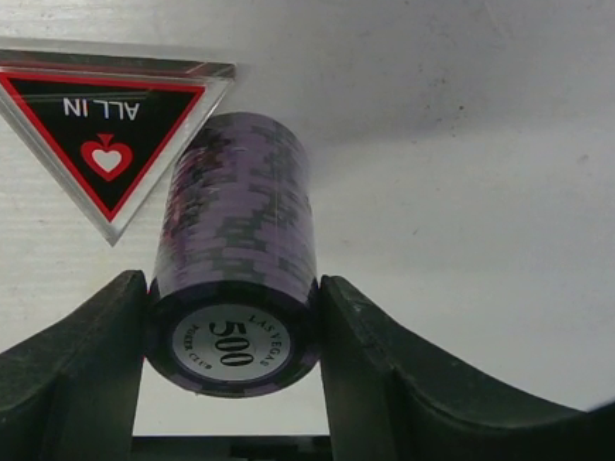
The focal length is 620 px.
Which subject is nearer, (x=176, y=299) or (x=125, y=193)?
(x=176, y=299)

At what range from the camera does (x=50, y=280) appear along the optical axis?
211mm

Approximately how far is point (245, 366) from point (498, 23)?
0.352 ft

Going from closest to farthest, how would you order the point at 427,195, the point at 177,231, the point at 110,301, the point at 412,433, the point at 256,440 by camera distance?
1. the point at 412,433
2. the point at 110,301
3. the point at 177,231
4. the point at 427,195
5. the point at 256,440

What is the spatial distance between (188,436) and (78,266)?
4.42 inches

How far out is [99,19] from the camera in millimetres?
151

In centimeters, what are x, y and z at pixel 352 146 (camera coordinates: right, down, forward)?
(1.3, -2.5, 18.3)

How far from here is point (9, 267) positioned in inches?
8.08

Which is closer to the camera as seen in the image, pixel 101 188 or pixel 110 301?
pixel 110 301

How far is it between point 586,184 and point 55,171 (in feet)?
0.530

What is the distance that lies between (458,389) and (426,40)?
0.107m

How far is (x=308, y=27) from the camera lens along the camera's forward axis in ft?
0.517

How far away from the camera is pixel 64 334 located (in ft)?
0.321

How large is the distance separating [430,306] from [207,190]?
0.114 m

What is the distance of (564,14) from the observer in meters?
0.161

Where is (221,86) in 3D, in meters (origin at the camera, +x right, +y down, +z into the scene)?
(-0.023, -0.038, 0.160)

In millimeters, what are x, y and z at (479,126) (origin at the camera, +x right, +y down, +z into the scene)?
(49, -30, 181)

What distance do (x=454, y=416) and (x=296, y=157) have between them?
0.114m

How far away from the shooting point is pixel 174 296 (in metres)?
0.125

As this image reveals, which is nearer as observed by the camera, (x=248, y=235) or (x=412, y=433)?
(x=412, y=433)

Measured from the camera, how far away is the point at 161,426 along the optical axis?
27.5 centimetres

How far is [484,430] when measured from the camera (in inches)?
2.06

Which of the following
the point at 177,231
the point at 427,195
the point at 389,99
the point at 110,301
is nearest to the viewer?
the point at 110,301
